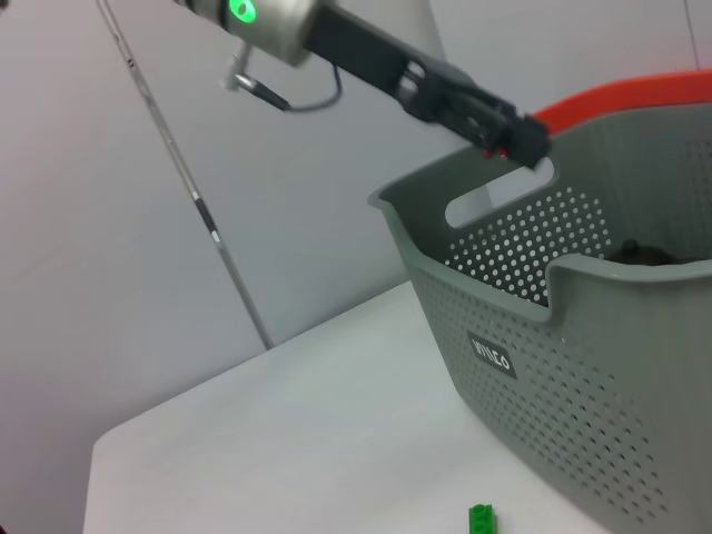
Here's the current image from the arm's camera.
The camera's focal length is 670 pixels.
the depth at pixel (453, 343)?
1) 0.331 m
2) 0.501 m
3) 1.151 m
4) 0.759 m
2)
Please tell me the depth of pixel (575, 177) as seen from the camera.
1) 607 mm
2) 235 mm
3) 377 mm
1)
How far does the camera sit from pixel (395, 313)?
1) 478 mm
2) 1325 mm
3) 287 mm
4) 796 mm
4)
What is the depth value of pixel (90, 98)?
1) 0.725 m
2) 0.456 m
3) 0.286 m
1)
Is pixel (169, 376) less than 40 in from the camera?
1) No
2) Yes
2)
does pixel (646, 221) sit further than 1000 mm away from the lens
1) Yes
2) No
2)
